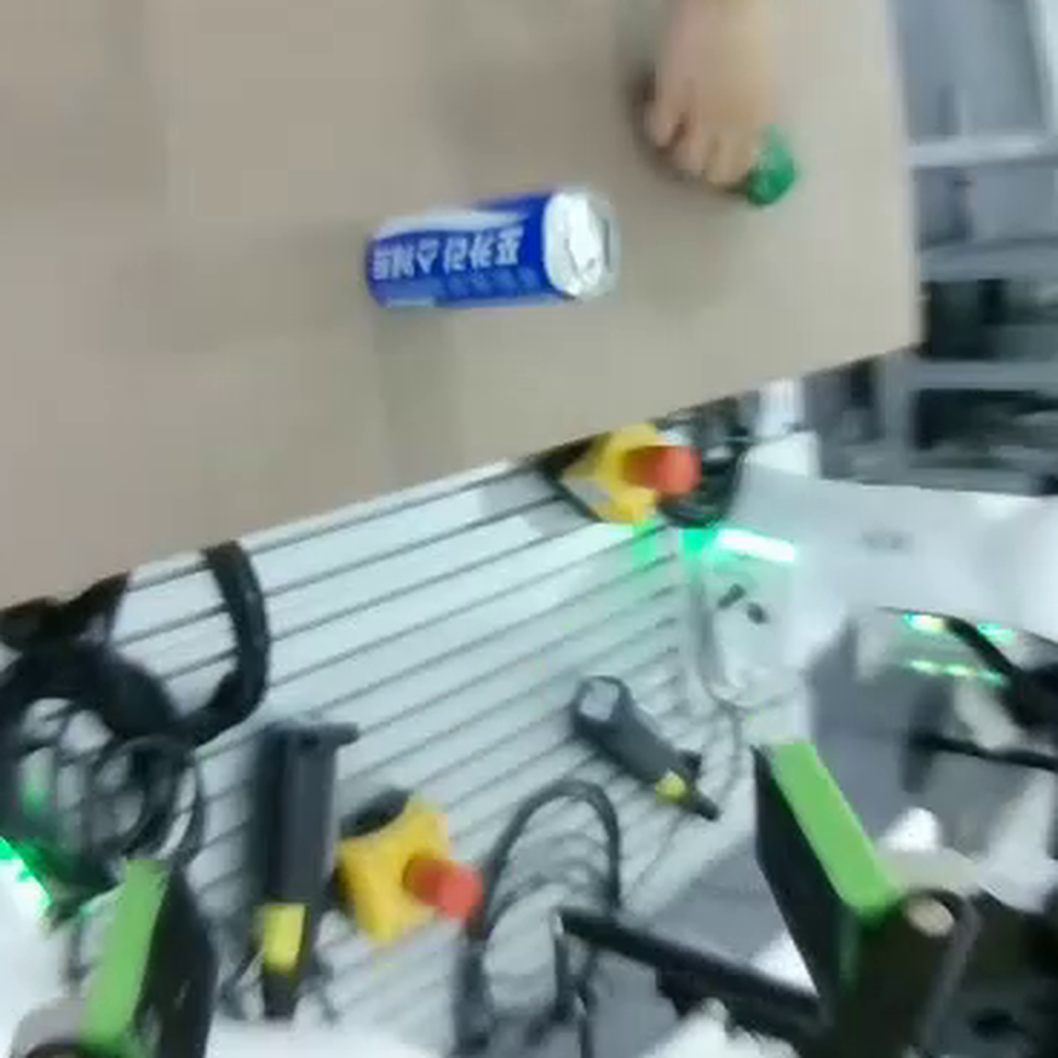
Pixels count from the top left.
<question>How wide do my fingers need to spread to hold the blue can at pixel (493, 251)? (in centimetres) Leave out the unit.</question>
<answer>4.8</answer>
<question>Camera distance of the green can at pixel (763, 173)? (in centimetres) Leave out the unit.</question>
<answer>70.5</answer>
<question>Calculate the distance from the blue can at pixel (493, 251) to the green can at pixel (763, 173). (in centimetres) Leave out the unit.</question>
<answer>33.7</answer>
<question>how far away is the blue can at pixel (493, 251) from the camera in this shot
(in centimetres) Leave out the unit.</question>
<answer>46.7</answer>
